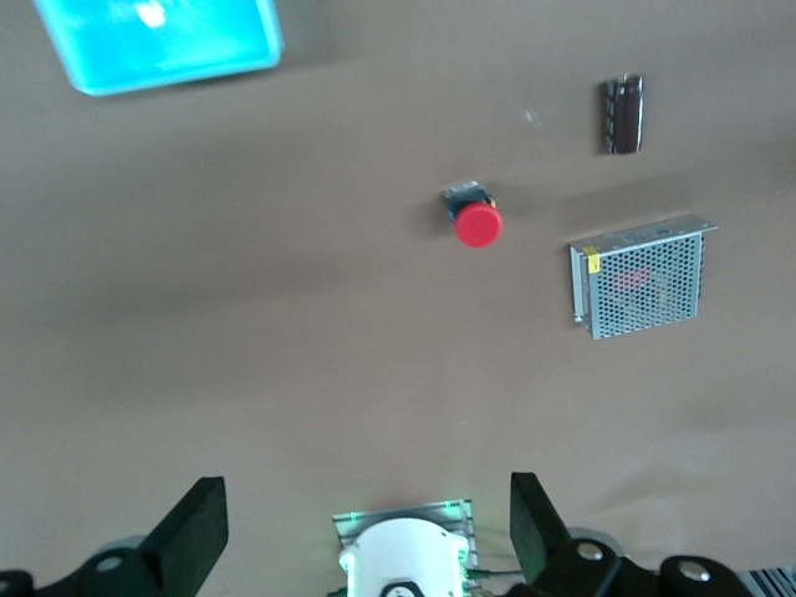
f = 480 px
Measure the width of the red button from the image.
Around 3.8 centimeters.
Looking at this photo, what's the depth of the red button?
Around 39.5 centimeters.
